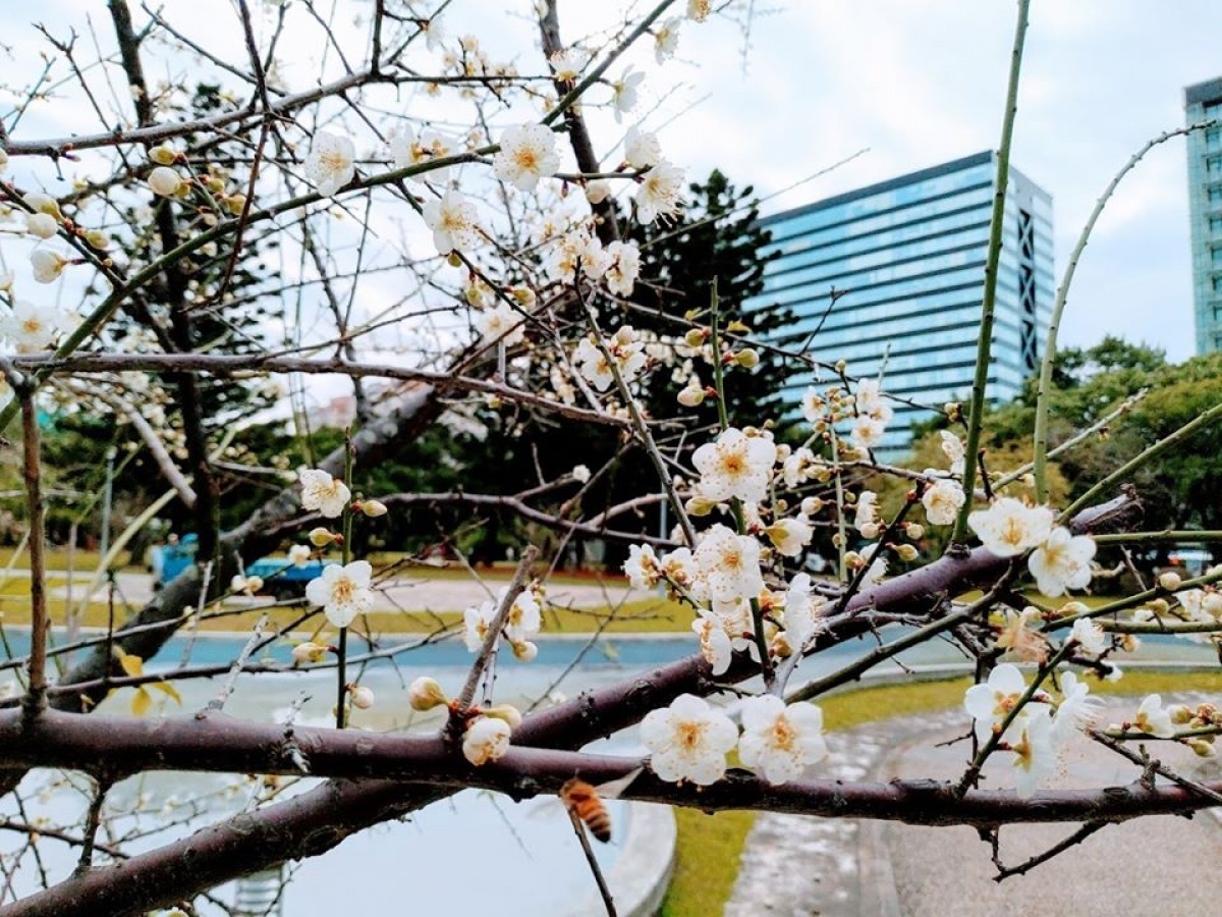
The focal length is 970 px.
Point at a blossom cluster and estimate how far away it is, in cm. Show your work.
Location: (716, 736)
Edges: (641, 739), (821, 736)
Size in pixels = √((821 − 641)² + (739 − 736)²) = 180 px
Actual size ≈ 5.0 cm
Depth = focal length × actual size ÷ size in pixels = 970 × 5.0 ÷ 180 = 26.9 cm
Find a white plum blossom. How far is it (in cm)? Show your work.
Location: (781, 738)
Edges: (741, 717), (823, 758)
Size in pixels = √((823 − 741)² + (758 − 717)²) = 92 px
Actual size ≈ 2.5 cm
Depth = focal length × actual size ÷ size in pixels = 970 × 2.5 ÷ 92 = 26.4 cm
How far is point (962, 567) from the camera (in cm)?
33.1
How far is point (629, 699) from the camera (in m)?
0.31
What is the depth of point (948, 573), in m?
0.33
